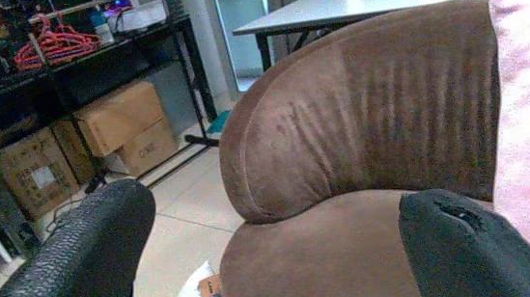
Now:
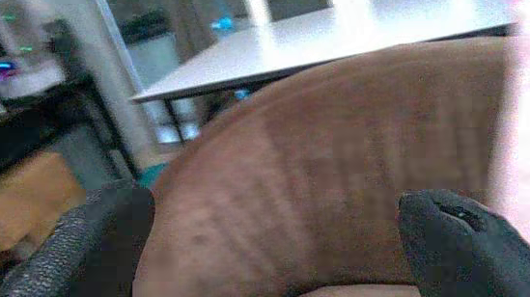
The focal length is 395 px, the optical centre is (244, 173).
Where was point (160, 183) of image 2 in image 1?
[253, 87]
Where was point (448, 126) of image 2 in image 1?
[491, 62]
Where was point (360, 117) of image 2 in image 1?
[421, 50]
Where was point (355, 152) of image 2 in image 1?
[412, 79]
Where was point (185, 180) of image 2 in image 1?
[275, 86]
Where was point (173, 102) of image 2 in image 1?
[266, 37]
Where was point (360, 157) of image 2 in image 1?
[415, 83]
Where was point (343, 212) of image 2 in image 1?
[394, 126]
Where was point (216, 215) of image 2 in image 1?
[295, 114]
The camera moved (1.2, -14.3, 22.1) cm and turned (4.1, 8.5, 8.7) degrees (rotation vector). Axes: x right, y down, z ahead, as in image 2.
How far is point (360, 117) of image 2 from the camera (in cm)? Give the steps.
Same point in image 1: (421, 50)
Lens distortion: small
Corrected for the turn = (421, 50) rotated by (-4.1, -8.5, -8.7) degrees = (335, 66)
Shift in y = 66 − 117 = -51 px
Pixels from centre = 66 − 173 = -107 px
Depth = (focal length × move down − pixels from centre × move ahead) / shift = (395 × (-14.3) − (-107) × 22.1) / (-51) = (-5648.5 − (-2364.7)) / (-51) = -3283.8 / (-51) = 64.4 cm
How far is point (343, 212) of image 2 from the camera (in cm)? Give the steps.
Same point in image 1: (394, 126)
Lens distortion: small
Corrected for the turn = (394, 126) rotated by (-4.1, -8.5, -8.7) degrees = (323, 139)
Shift in y = 139 − 212 = -73 px
Pixels from centre = 139 − 173 = -34 px
Depth = (focal length × move down − pixels from centre × move ahead) / shift = (395 × (-14.3) − (-34) × 22.1) / (-73) = (-5648.5 − (-751.4)) / (-73) = -4897.1 / (-73) = 67.1 cm
